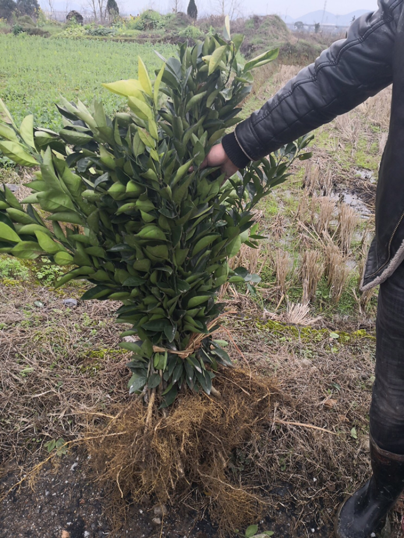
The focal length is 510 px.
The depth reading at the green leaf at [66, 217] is 4.4 feet.
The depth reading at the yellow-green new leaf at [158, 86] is 4.0 feet.
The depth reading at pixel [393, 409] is 4.9 feet.
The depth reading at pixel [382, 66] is 4.4 feet.
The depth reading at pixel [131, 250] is 4.6 feet.
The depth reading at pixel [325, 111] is 4.7 feet.
